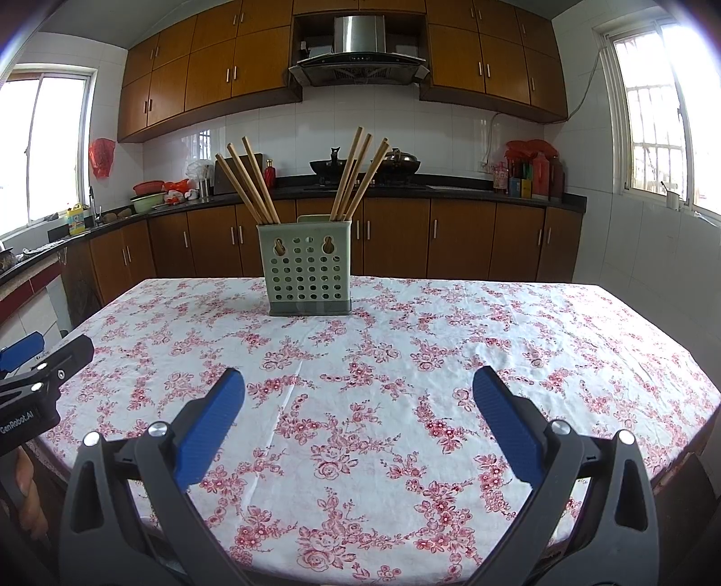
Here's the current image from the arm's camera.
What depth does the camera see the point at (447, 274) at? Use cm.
~163.7 cm
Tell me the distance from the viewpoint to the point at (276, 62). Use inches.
~50.1 in
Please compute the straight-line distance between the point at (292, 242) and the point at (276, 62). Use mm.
~1751 mm
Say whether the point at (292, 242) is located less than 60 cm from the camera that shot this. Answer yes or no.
yes
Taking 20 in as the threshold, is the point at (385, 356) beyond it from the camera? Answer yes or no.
no
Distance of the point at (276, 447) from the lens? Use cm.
~20.2 cm
